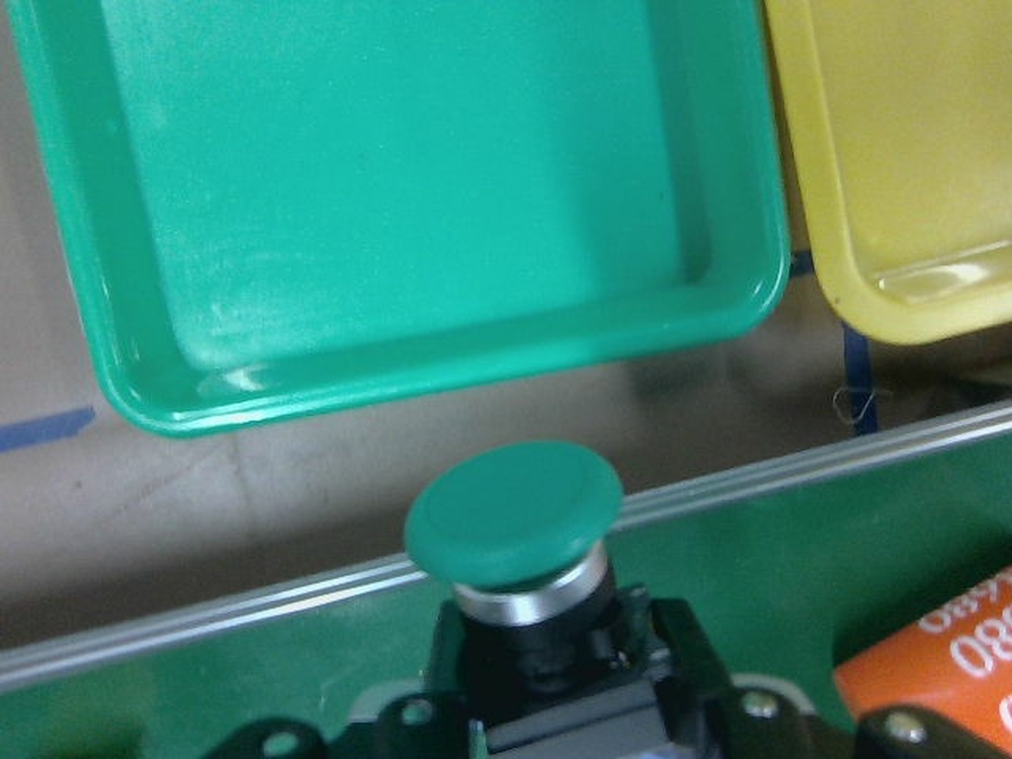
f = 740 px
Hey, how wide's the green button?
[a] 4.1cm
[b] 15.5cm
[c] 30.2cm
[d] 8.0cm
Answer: a
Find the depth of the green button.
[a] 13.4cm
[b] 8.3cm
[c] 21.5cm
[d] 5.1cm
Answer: a
